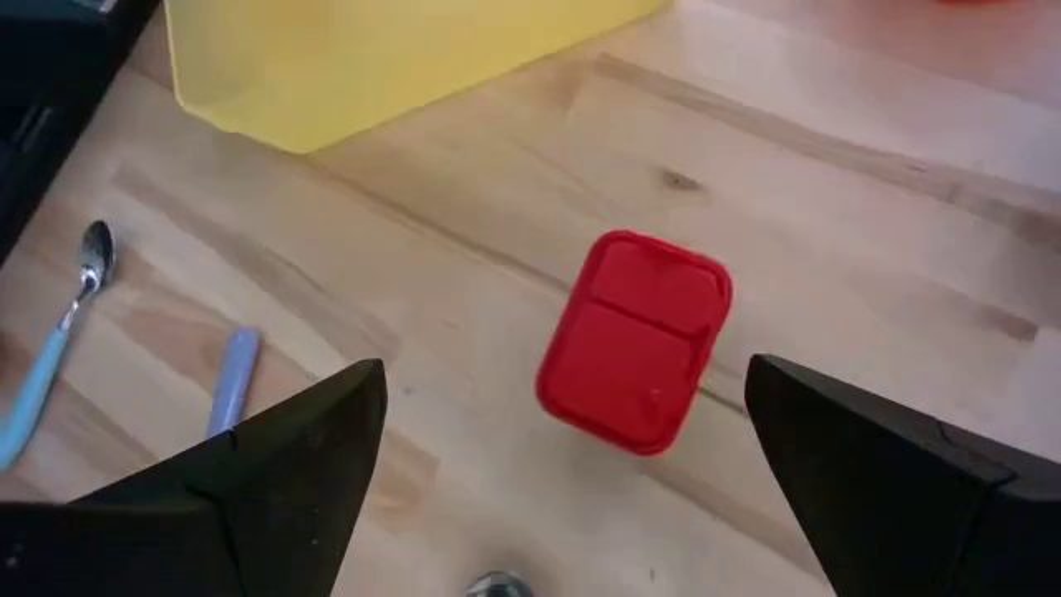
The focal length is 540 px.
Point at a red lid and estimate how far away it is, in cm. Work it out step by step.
Position in the image: (647, 312)
Endpoints: (596, 434), (673, 246)
Span in the image = √((673 − 596)² + (434 − 246)²) = 203 px
Physical span ≈ 6.4 cm
Distance = focal length × physical span ÷ span in the image = 540 × 6.4 ÷ 203 = 17.0 cm
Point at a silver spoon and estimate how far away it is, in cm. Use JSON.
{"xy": [96, 241], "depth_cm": 32.8}
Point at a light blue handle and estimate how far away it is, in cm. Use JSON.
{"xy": [38, 375], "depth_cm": 32.2}
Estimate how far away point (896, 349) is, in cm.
22.2
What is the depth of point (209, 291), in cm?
31.2
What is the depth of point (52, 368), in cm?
32.4
